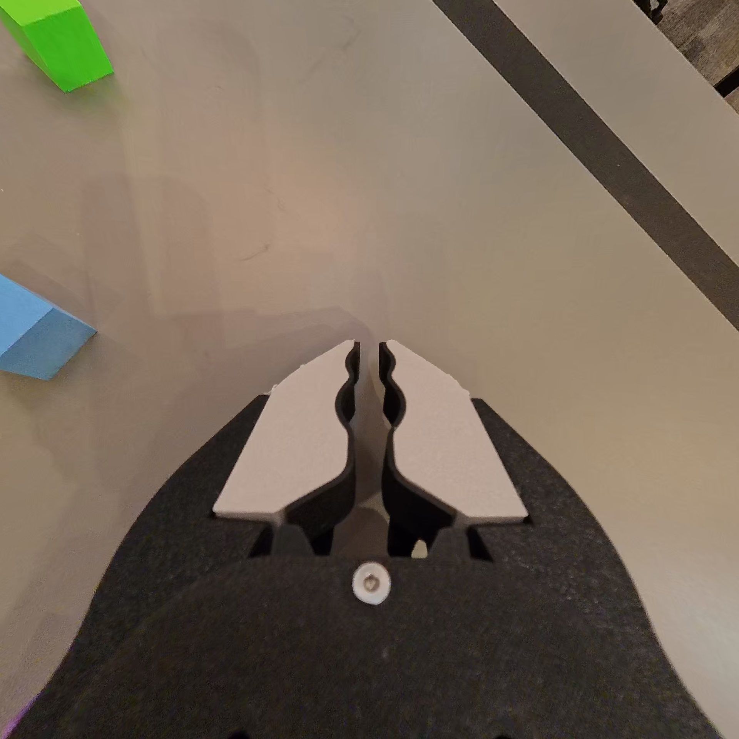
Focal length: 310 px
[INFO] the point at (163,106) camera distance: 152 millimeters
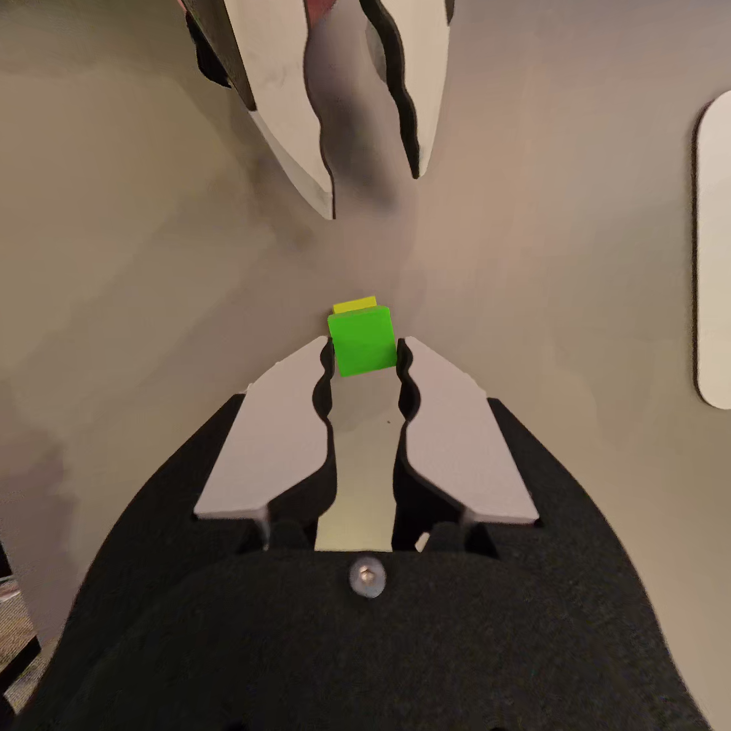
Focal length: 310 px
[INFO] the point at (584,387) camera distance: 230 millimeters
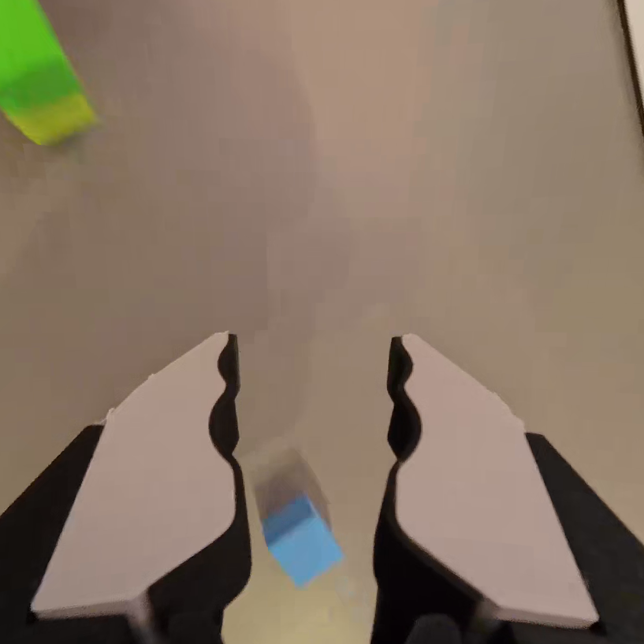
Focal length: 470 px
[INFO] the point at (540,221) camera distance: 236 millimeters
